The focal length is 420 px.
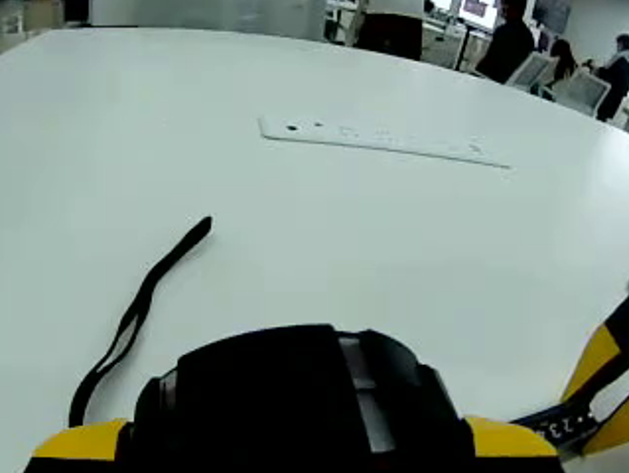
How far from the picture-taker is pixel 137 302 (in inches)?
7.12

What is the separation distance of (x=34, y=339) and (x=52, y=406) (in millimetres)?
38

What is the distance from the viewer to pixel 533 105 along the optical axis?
0.955 m

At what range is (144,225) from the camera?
237 mm

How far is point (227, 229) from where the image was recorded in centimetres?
25.1

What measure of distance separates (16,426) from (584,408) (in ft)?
0.838

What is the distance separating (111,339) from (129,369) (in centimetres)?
1.9

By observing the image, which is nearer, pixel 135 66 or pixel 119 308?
pixel 119 308

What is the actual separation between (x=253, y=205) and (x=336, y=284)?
0.086 m

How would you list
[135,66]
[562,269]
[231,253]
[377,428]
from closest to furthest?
[377,428]
[231,253]
[562,269]
[135,66]

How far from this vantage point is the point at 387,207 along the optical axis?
0.314 metres

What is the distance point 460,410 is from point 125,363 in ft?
0.499

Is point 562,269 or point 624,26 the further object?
point 624,26

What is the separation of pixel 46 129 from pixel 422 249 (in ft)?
1.123

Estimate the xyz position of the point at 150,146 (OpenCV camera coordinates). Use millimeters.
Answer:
(-136, -75, 322)

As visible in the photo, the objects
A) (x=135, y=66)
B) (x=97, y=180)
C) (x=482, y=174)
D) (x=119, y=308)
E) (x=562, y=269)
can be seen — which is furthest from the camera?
(x=135, y=66)

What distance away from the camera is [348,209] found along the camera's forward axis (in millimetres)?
298

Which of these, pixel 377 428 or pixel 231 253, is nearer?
pixel 377 428

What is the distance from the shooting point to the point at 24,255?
0.193 meters

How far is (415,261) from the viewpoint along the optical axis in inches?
10.35

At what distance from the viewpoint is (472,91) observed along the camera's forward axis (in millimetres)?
832

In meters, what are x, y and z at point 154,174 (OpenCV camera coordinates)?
(-0.117, -0.046, 0.288)

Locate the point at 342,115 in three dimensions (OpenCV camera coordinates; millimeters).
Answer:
(32, -143, 474)
